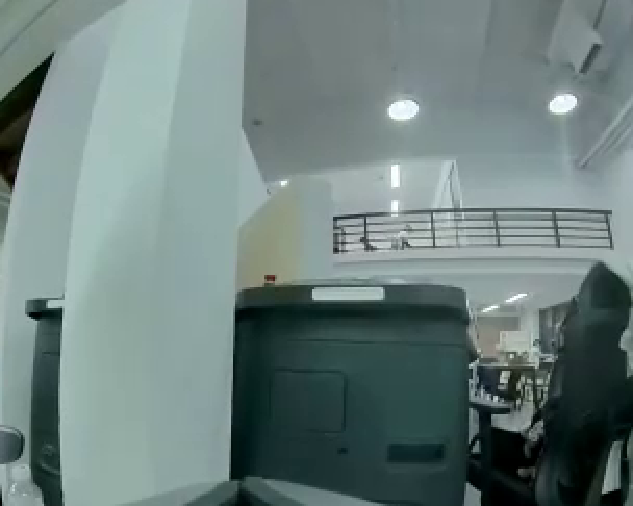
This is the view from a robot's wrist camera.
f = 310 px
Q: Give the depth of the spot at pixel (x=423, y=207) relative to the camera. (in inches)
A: roughly 251.7 in
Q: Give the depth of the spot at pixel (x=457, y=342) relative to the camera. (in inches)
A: roughly 24.0 in
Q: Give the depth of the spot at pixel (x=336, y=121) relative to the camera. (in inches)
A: roughly 220.6 in
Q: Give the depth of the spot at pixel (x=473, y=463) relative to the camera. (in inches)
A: roughly 37.3 in
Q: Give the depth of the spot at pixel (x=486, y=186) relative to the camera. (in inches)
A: roughly 233.1 in
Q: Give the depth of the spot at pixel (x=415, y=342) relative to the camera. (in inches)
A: roughly 23.4 in
